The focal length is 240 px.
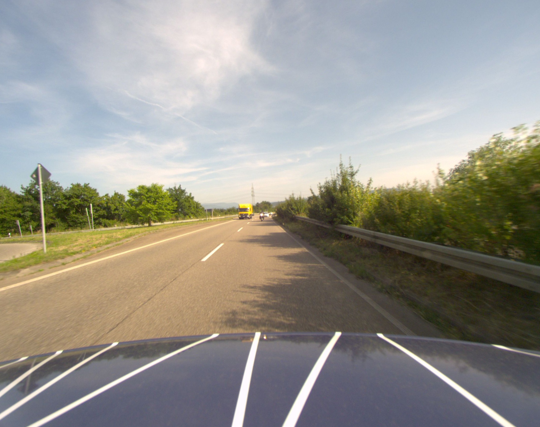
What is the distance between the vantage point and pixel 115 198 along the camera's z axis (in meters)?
42.1

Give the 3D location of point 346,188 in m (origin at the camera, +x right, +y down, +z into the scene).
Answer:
(3.19, -1.04, 10.18)

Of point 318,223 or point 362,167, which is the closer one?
point 362,167

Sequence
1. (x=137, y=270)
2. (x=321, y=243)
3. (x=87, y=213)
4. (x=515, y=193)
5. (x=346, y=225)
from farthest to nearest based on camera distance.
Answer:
(x=87, y=213) > (x=321, y=243) > (x=346, y=225) > (x=137, y=270) > (x=515, y=193)

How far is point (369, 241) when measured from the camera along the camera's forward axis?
6.90 meters

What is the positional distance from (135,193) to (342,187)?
2658 centimetres

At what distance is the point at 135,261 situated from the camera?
8.41m

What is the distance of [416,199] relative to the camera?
6265 mm

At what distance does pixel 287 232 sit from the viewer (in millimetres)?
17996

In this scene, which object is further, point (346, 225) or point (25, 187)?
point (25, 187)

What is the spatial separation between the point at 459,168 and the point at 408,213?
82.7 feet

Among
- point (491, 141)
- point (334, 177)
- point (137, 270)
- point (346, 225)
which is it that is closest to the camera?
point (137, 270)

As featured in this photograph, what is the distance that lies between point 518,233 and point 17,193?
58847 mm

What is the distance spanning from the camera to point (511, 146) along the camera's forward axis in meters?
21.0

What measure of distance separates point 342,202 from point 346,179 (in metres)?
1.26

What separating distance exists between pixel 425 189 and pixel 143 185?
31.6 meters

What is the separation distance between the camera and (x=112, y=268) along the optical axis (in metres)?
7.34

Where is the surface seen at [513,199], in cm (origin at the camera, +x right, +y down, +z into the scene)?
(313, -18, 323)

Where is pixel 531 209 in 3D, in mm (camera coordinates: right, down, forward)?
(2995, -48, 2890)

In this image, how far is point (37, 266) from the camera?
6.77 metres

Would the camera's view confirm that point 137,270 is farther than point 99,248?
No

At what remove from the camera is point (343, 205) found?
947cm

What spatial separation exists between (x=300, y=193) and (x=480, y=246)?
65.8 feet
